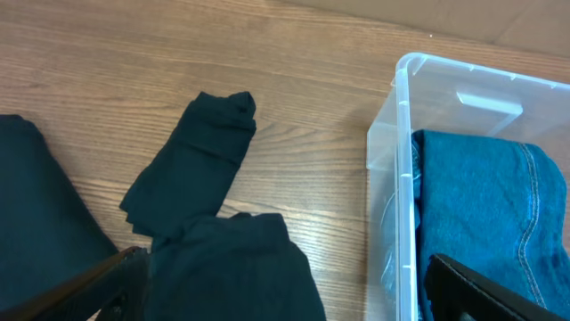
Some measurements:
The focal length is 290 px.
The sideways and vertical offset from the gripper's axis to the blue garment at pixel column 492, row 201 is 9.6 in right and 4.7 in down.
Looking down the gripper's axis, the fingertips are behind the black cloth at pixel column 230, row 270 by 5.8 in.
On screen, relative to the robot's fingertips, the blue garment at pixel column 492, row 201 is higher.
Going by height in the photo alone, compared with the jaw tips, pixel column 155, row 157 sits higher.
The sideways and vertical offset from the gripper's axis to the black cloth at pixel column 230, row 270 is 2.3 in left and 6.4 in down.
